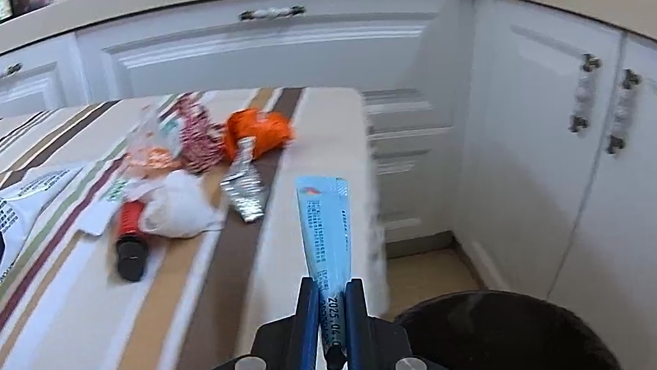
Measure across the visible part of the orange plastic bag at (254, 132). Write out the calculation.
Physical span ≈ 5.7 cm
Edges: (225, 135), (292, 130)
Span in pixels = sqrt((292 - 225)^2 + (135 - 130)^2) = 67 px
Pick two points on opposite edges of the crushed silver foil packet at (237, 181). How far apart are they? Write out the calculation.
Physical span ≈ 3.0 cm
Edges: (220, 185), (260, 177)
Span in pixels = sqrt((260 - 220)^2 + (185 - 177)^2) = 41 px
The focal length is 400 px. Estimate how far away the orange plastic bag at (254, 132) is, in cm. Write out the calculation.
Depth = focal length * physical span / span in pixels = 400 * 5.7 / 67 = 34.0 cm
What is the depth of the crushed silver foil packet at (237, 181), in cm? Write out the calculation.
Depth = focal length * physical span / span in pixels = 400 * 3.0 / 41 = 29.3 cm
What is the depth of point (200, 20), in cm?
64.8
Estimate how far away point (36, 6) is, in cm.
61.0
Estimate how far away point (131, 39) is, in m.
0.637
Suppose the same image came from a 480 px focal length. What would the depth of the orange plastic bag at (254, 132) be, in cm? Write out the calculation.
Depth = focal length * physical span / span in pixels = 480 * 5.7 / 67 = 40.8 cm
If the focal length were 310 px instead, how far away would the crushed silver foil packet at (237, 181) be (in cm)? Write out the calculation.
Depth = focal length * physical span / span in pixels = 310 * 3.0 / 41 = 22.7 cm
